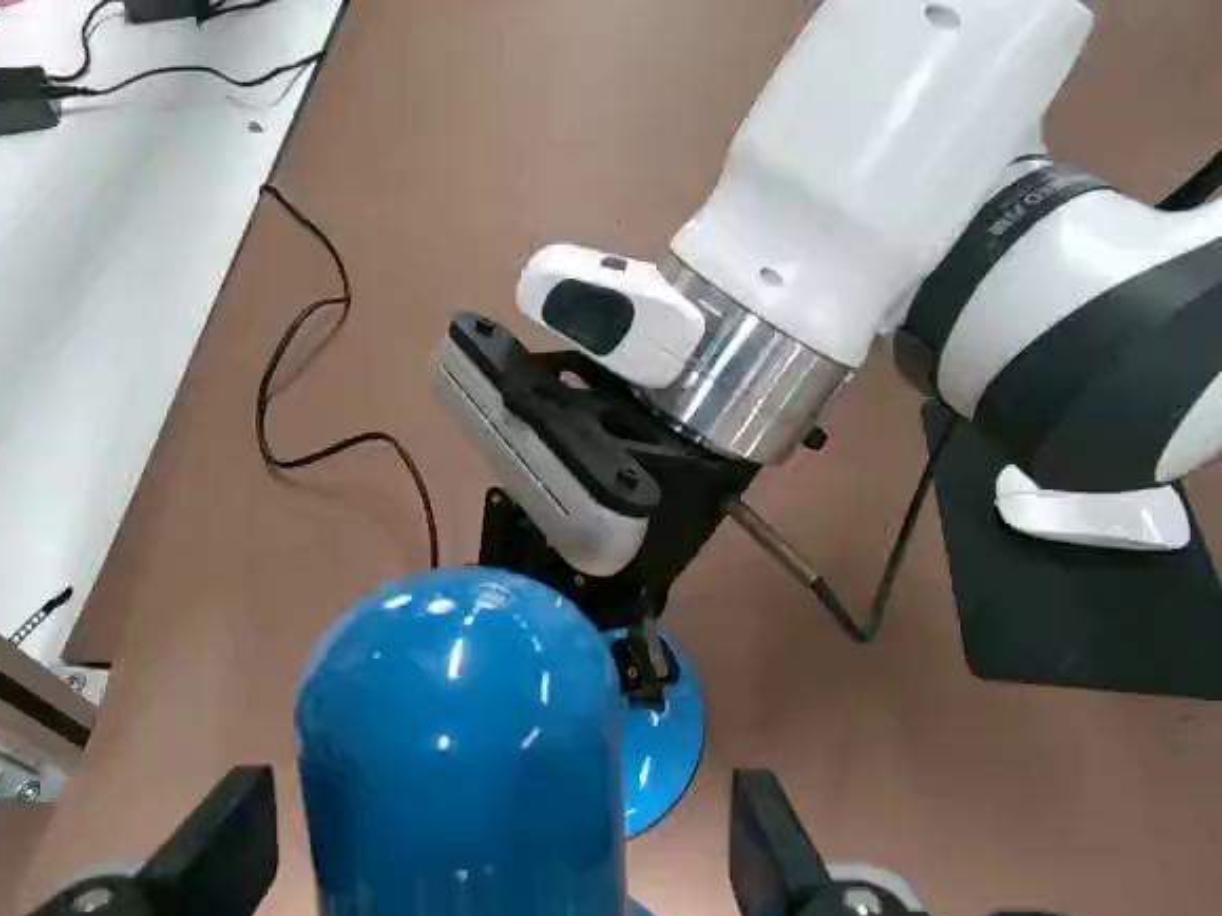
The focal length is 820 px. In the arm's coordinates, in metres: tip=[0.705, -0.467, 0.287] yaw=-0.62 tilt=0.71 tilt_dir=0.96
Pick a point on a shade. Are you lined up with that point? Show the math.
Shade: at (463, 758)
Going straight down, the gripper lands at: (507, 783)
Gap right in the picture ≈ -0.005 m
Gap up in the picture ≈ -0.006 m (measured in the arm's xy plane; from this camera angle, the point appears above the landing spot)
Picture right, in the arm's axes = (cos(yaw), sin(yaw)) = (cos(-0.62), sin(-0.62)) = (0.814, -0.581)
Picture up, in the arm's axes = (-sin(yaw), cos(yaw)) = (0.581, 0.814)
Move = gap right * picture right + gap up * picture up = -0.005 * (0.814, -0.581) + (-0.006) * (0.581, 0.814) = (-0.008, -0.002) m
New position = tip + move = (0.705, -0.467) + (-0.008, -0.002) = (0.697, -0.469) m
Distance to move = sqrt((-0.008)^2 + (-0.002)^2) = 0.008 m
Lined up (within 0.02 m)? 0.008 < 0.02, so yes
